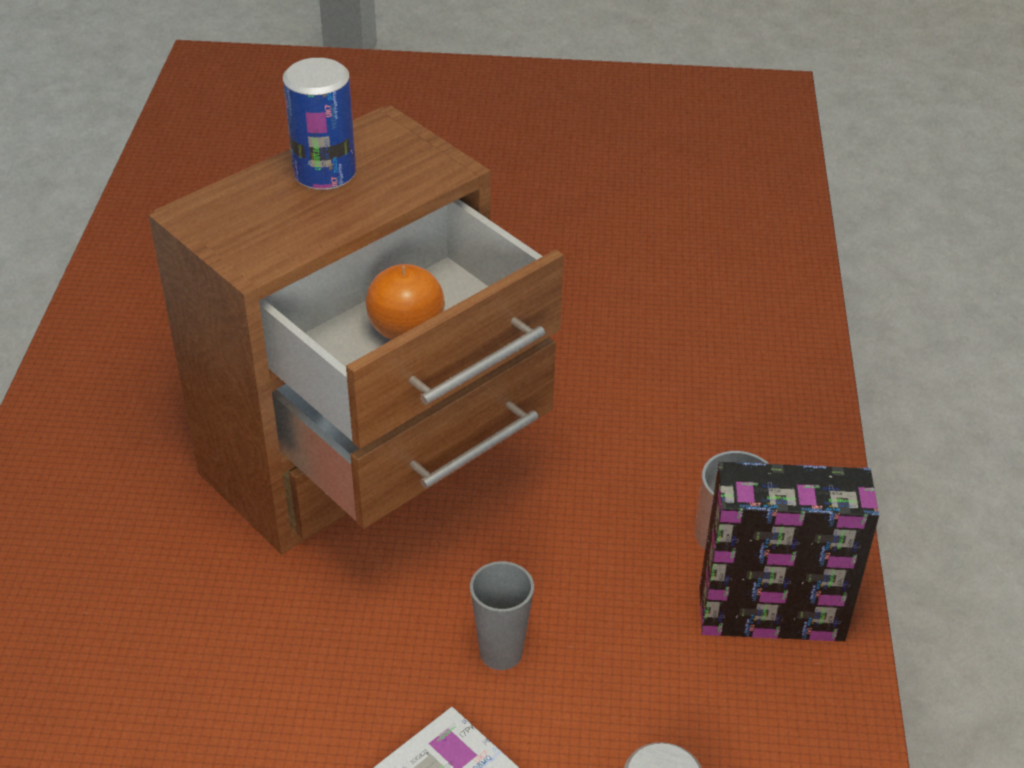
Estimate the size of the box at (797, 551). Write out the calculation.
Actual size ≈ 16.5 cm
Endpoints: (705, 547), (868, 555)
Apparent size = √((868 - 705)² + (555 - 547)²) = 163 px
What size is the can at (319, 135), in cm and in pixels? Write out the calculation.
Actual size ≈ 13.4 cm
Endpoints: (314, 58), (324, 189)
Apparent size = √((324 - 314)² + (189 - 58)²) = 131 px
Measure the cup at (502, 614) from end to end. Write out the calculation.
Actual size ≈ 11.7 cm
Endpoints: (502, 562), (502, 669)
Apparent size = 669 - 562 = 107 px
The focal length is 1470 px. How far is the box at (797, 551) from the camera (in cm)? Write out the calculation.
Distance = focal length · actual size / apparent size = 1470 · 16.5 / 163 = 148.8 cm
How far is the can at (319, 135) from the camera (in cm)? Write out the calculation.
Distance = focal length · actual size / apparent size = 1470 · 13.4 / 131 = 150.4 cm
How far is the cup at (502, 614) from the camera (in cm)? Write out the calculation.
Distance = focal length · actual size / apparent size = 1470 · 11.7 / 107 = 160.7 cm
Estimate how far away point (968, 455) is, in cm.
272.6
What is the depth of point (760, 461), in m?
1.657
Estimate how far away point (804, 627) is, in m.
1.571
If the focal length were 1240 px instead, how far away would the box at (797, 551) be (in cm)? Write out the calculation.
Distance = focal length · actual size / apparent size = 1240 · 16.5 / 163 = 125.5 cm
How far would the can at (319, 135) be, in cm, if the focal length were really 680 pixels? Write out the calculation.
Distance = focal length · actual size / apparent size = 680 · 13.4 / 131 = 69.6 cm
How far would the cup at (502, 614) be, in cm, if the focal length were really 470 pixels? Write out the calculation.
Distance = focal length · actual size / apparent size = 470 · 11.7 / 107 = 51.4 cm
